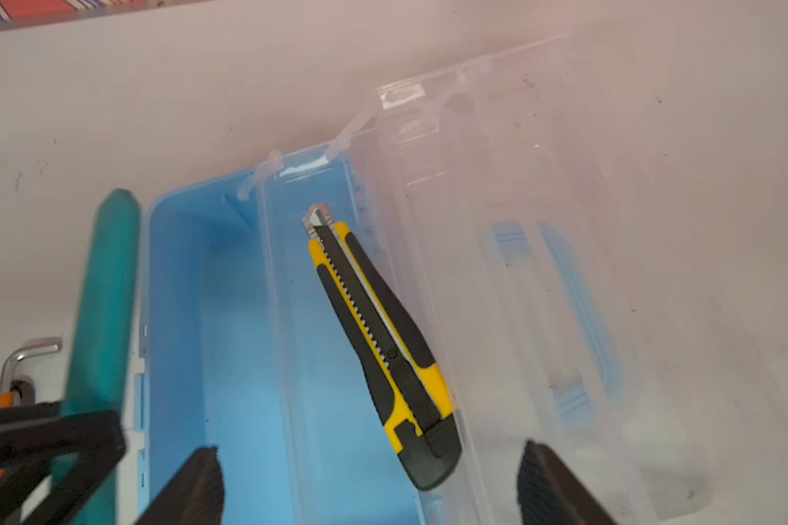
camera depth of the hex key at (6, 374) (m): 0.38
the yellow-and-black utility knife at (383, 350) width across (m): 0.04
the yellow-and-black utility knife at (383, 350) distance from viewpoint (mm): 263
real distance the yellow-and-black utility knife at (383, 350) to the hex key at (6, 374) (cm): 32
